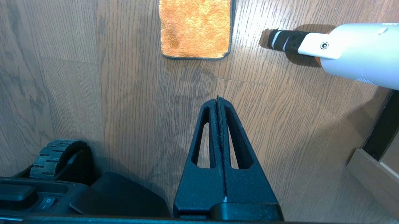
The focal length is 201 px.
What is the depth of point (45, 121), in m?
0.493
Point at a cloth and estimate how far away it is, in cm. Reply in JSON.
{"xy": [195, 27], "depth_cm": 39.0}
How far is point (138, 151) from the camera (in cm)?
51.0
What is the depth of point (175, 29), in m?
0.393
